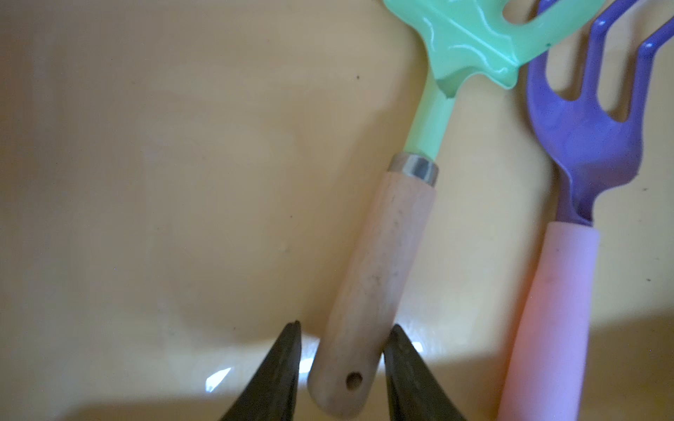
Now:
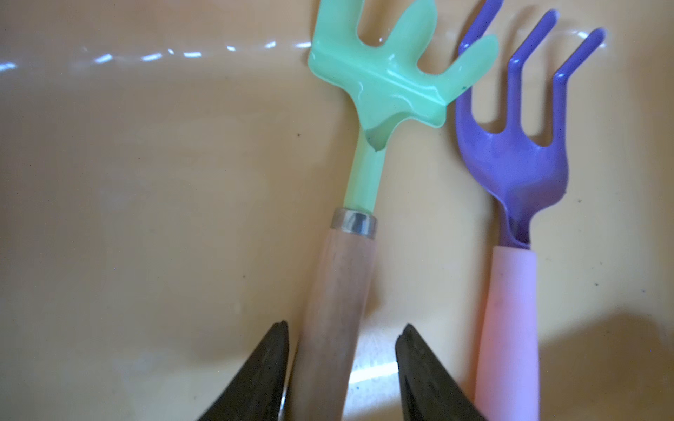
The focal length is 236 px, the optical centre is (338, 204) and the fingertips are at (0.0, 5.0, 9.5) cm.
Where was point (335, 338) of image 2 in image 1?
[386, 282]
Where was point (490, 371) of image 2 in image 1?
[532, 347]
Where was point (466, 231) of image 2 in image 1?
[520, 204]
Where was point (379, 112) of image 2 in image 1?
[449, 62]
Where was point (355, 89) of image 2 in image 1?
[427, 32]
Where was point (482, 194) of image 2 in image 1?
[543, 167]
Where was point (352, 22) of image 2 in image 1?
out of view
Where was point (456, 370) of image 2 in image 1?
[491, 344]
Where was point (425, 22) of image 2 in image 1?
out of view
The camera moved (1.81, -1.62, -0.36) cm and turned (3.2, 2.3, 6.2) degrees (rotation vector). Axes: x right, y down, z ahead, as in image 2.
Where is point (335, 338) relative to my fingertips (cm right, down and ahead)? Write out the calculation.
Same point in image 1: (386, 282)
Lens distortion: small
Corrected for the turn = (386, 282) rotated by (-3.2, -2.3, -6.2) degrees = (386, 291)
Shift in x = 386 - 335 = 51 px
Pixels from centre = 386 - 338 = 48 px
Depth = (focal length * move right - pixels from centre * move ahead) / shift = (236 * 1.81 - 48 * (-0.36)) / 51 = (427.16 - (-17.28)) / 51 = 444.44 / 51 = 8.7 cm
Right of the camera ≈ -0.1 cm
Down from the camera ≈ 4.7 cm
Offset = (right, down, depth) - fingertips = (-0.1, 4.7, 8.7) - (0.0, 5.0, 9.5) = (-0.1, -0.3, -0.8) cm
Between the fingers? yes
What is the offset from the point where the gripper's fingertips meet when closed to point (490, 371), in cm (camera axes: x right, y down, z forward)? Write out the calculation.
Same point in image 1: (532, 347)
Lens distortion: small
Corrected for the turn = (532, 347) rotated by (-3.2, -2.3, -6.2) degrees = (537, 339)
Shift in x = 537 - 490 = 47 px
Pixels from centre = 537 - 338 = 199 px
Depth = (focal length * move right - pixels from centre * move ahead) / shift = (236 * 1.81 - 199 * (-0.36)) / 47 = (427.16 - (-71.64)) / 47 = 498.8 / 47 = 10.6 cm
Right of the camera ≈ 6.9 cm
Down from the camera ≈ 7.1 cm
Offset = (right, down, depth) - fingertips = (6.9, 7.1, 10.6) - (0.0, 5.0, 9.5) = (6.9, 2.1, 1.1) cm
Between the fingers? no
